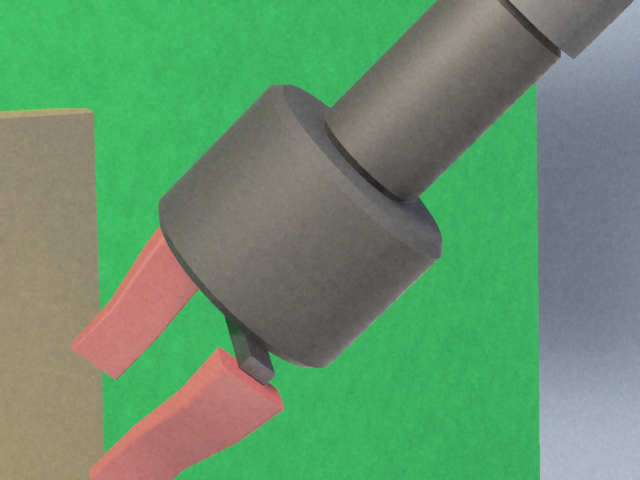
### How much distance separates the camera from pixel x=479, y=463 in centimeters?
approx. 516 cm

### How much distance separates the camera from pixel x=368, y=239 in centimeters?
approx. 63 cm

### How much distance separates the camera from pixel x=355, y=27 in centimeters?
approx. 440 cm

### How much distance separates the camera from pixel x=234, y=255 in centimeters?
approx. 63 cm

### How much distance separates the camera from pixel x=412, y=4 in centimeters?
approx. 469 cm

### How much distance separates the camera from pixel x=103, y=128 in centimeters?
approx. 347 cm

